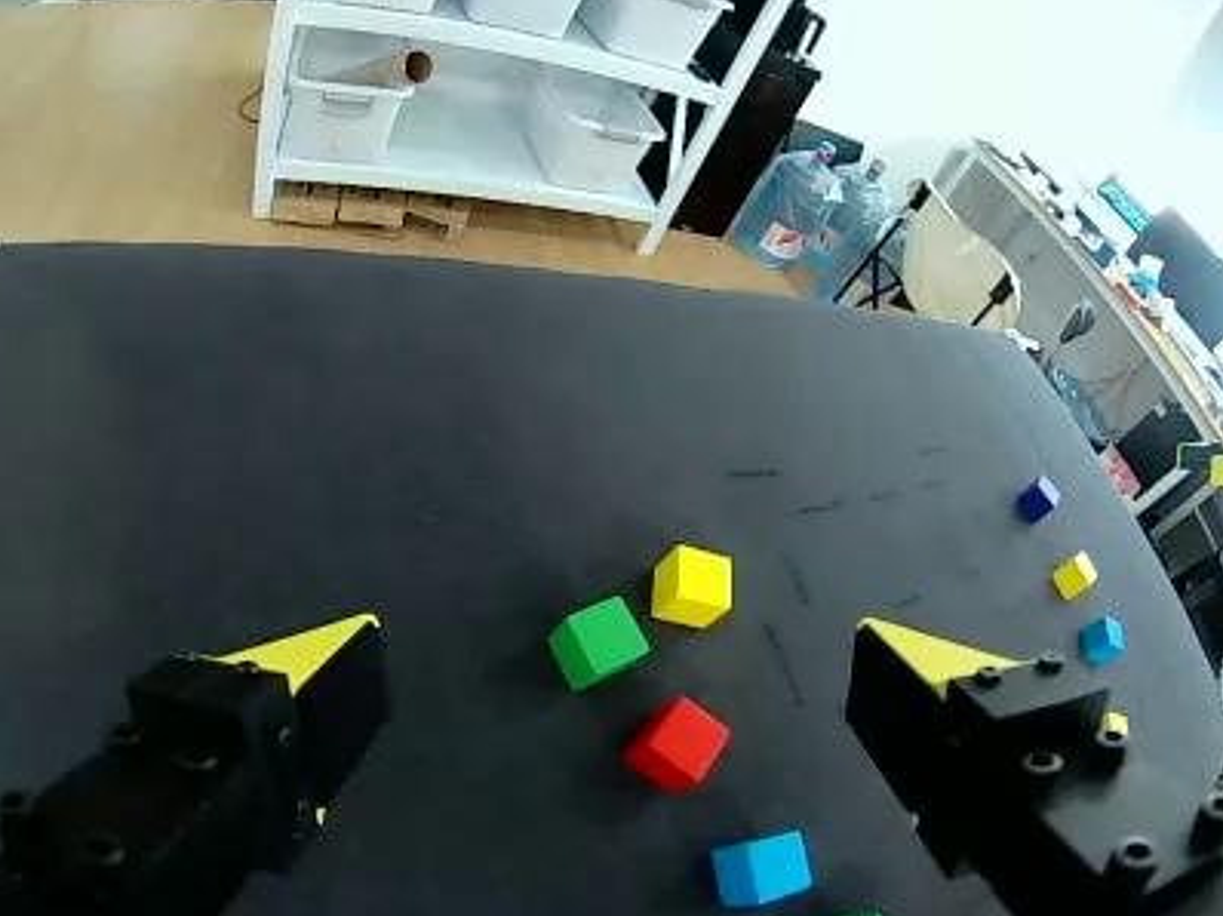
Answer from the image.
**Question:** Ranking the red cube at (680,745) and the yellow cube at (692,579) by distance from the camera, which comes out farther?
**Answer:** That would be the yellow cube.

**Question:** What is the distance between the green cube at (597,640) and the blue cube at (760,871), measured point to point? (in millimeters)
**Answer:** It's about 129 millimeters.

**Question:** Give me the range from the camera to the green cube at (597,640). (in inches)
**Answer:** Its depth is about 10.4 inches.

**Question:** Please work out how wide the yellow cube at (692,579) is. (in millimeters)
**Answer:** Somewhere near 39 millimeters.

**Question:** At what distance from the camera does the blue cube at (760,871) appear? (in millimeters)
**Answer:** That's 215 millimeters.

